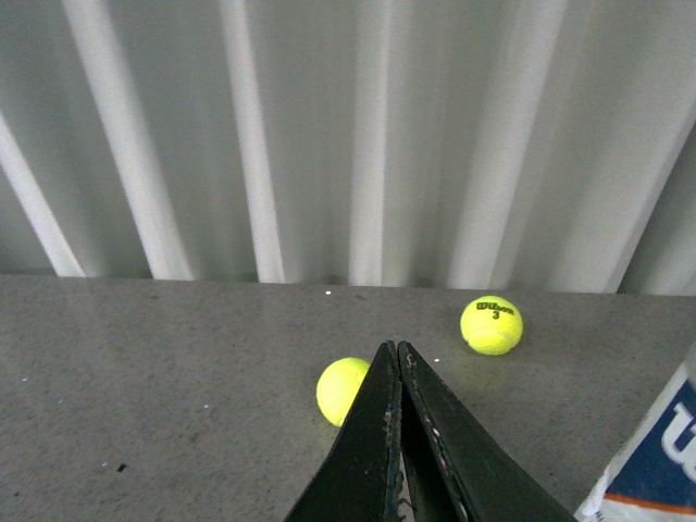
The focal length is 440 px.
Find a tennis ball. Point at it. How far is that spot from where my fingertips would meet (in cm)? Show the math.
Where the fingertips would meet: pixel (385, 358), depth ≈ 10.2 cm
Tennis ball: pixel (492, 321), depth ≈ 48.6 cm
Forward = object depth − fingertip depth = 48.6 − 10.2 = 38.4 cm
Right of the fingertips ≈ 15.3 cm
Down from the fingertips ≈ 3.9 cm
Total distance = √(forward² + right² + down²) = √(38.4² + 15.3² + 3.9²) = 41.5 cm
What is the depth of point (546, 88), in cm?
46.0
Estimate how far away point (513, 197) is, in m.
0.53
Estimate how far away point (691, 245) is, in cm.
57.6
